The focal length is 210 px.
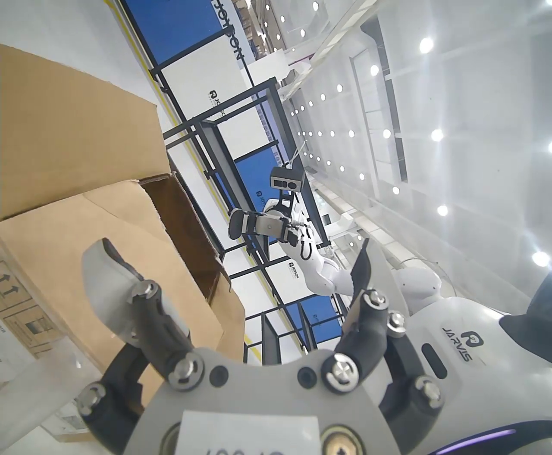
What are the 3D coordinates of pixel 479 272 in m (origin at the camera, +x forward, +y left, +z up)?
(4.316, -4.834, -0.915)

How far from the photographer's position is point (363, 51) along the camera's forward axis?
430.9cm

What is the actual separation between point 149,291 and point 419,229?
6.434m

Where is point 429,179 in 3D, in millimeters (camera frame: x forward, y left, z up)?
(4500, -3744, 1181)

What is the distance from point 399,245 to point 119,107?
6.414 metres

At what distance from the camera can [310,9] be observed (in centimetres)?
414.7

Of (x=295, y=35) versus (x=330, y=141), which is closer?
(x=295, y=35)

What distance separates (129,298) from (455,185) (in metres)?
5.810

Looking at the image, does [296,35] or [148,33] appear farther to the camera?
[296,35]

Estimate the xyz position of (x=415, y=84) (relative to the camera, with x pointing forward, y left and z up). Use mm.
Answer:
(3836, -3000, 2919)

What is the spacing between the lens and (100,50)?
159.5 centimetres

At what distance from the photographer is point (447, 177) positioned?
4.160 meters

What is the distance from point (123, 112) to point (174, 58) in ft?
10.070

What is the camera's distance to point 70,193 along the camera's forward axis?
0.186m

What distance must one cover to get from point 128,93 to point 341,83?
6.404 m

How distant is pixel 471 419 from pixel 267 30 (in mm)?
6790

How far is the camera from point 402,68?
3885 millimetres

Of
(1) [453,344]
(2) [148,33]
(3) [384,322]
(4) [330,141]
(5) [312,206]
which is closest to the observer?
(3) [384,322]

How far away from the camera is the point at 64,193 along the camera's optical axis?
0.179 metres

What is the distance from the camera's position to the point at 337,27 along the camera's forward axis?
12.825 ft

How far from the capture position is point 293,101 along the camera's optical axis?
607.1 centimetres

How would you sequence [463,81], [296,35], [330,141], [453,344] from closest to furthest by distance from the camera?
1. [453,344]
2. [463,81]
3. [296,35]
4. [330,141]

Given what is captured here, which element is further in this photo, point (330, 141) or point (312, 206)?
point (330, 141)
